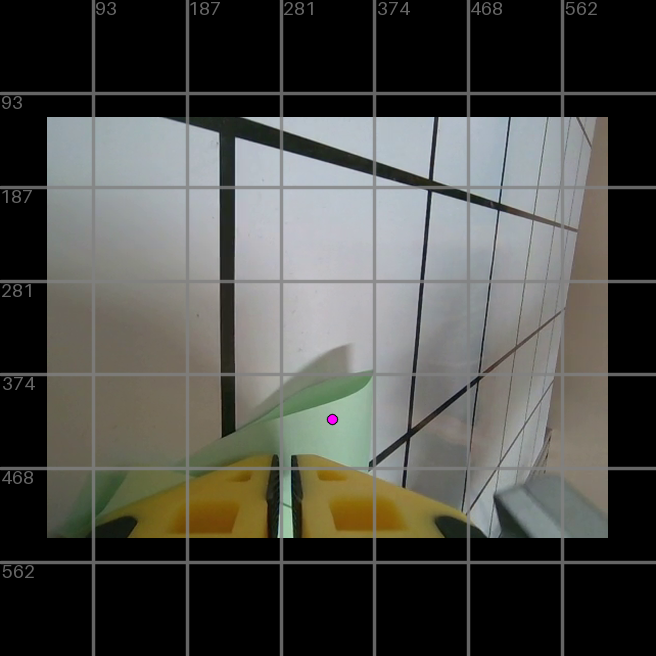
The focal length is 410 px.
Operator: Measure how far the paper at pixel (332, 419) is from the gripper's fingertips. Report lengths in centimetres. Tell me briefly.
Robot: 2.1cm in a straight line.
